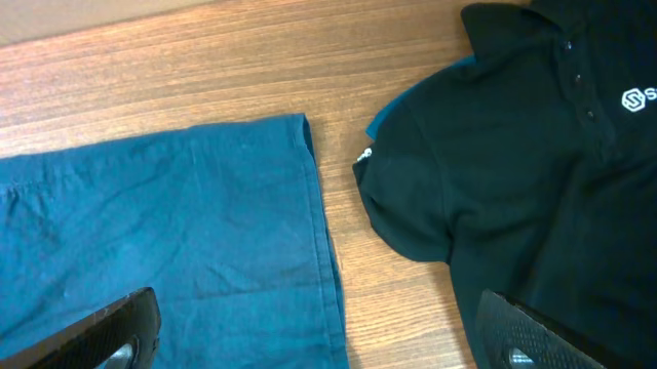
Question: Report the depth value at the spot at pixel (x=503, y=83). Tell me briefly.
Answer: 32.5 centimeters.

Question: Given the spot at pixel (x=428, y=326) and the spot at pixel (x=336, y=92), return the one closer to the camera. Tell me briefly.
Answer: The spot at pixel (x=428, y=326), by the look of it.

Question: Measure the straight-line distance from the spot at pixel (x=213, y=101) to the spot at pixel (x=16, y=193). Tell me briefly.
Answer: Roughly 20.6 centimeters.

